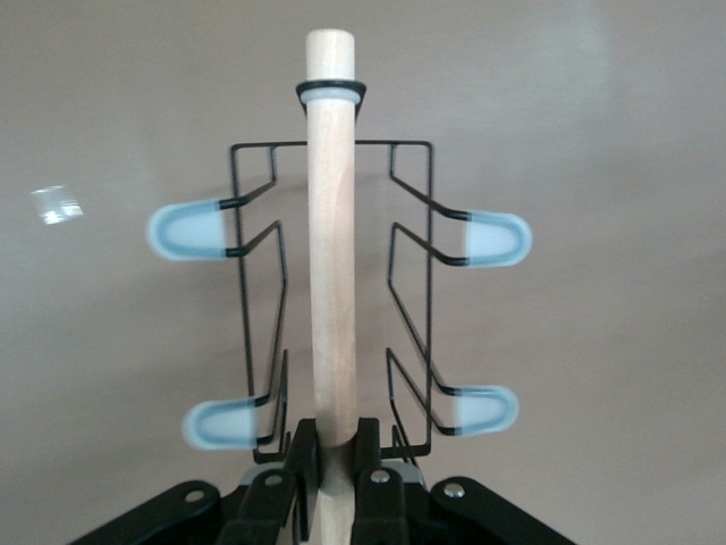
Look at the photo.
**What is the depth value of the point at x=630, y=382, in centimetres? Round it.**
About 46 cm

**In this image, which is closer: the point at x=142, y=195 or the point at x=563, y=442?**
The point at x=142, y=195

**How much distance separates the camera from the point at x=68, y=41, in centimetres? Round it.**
About 37 cm

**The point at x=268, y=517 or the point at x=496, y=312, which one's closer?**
The point at x=268, y=517

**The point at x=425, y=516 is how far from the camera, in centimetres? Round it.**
About 11 cm

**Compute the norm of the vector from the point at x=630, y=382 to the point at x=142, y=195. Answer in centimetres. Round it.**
About 52 cm

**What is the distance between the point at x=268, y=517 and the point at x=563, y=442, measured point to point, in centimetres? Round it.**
About 45 cm

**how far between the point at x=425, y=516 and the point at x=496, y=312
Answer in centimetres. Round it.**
About 35 cm

